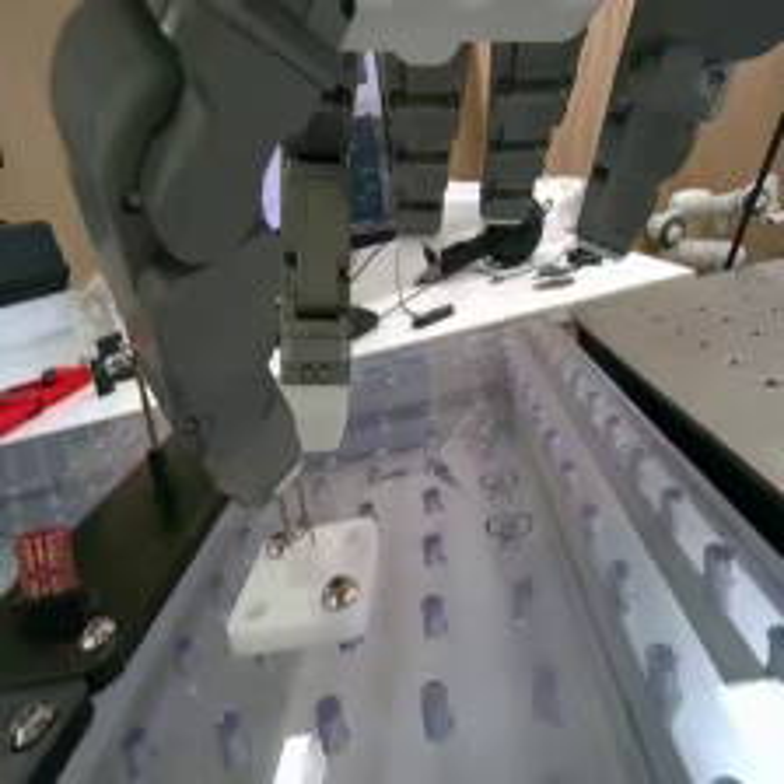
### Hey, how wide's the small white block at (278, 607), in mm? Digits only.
40

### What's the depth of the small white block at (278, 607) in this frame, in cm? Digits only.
13.4

